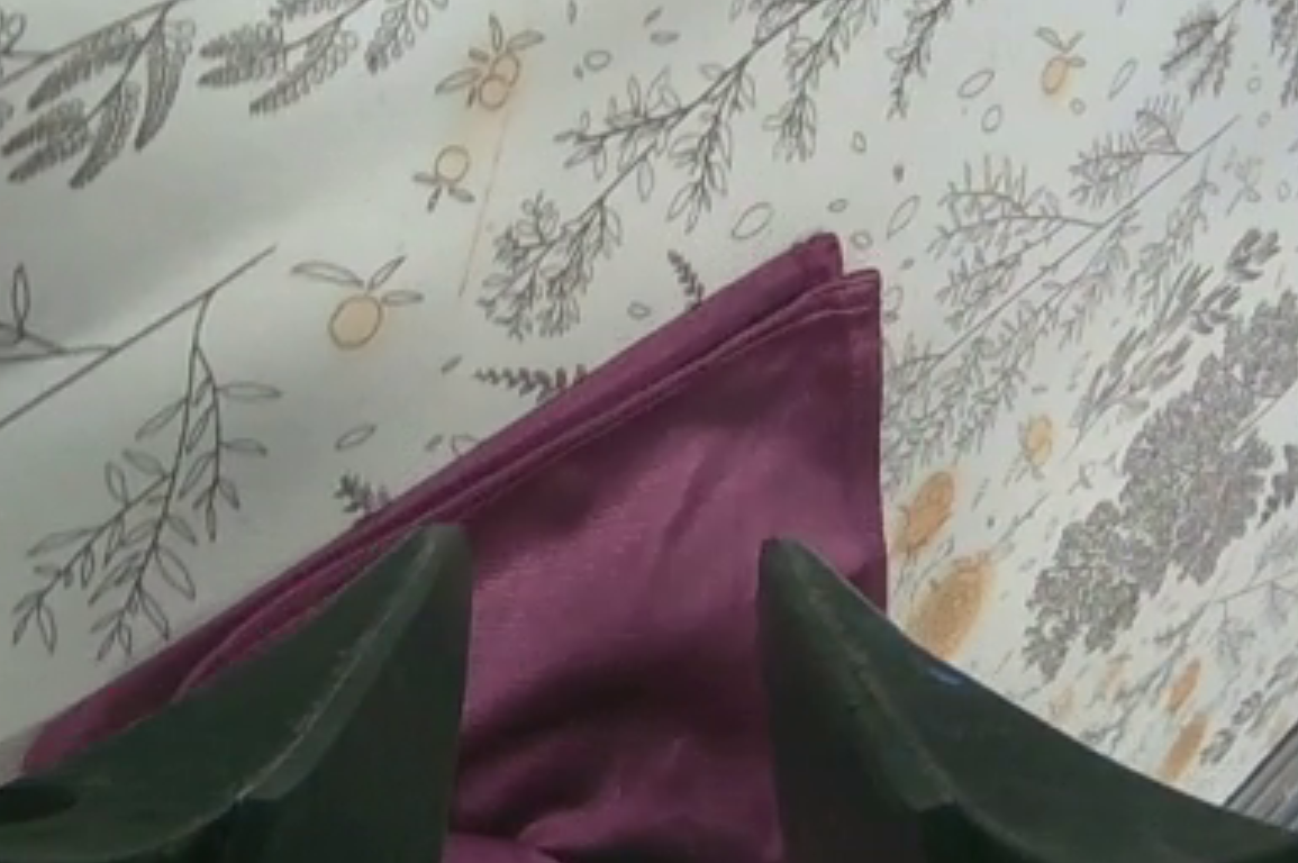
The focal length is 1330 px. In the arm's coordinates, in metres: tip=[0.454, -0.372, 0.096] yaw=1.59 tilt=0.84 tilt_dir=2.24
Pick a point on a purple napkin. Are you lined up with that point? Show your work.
Purple napkin: pixel (622, 510)
Where the gripper would land if it went straight down: (304, 386)
Gap right in the picture: about 0.061 m
Gap up in the picture: about -0.041 m
Picture right, in the arm's axes = (cos(yaw), sin(yaw)) = (cos(1.59), sin(1.59)) = (-0.019, 1.000)
Picture up, in the arm's axes = (-sin(yaw), cos(yaw)) = (-1.000, -0.019)
Move = gap right * picture right + gap up * picture up = 0.061 * (-0.019, 1.000) + (-0.041) * (-1.000, -0.019) = (0.040, 0.062) m
Target = tip + move = (0.454, -0.372) + (0.040, 0.062) = (0.494, -0.310) m
Distance to move = sqrt(0.040^2 + 0.062^2) = 0.074 m
Lined up (within 0.02 m)? 0.074 >= 0.02, so no
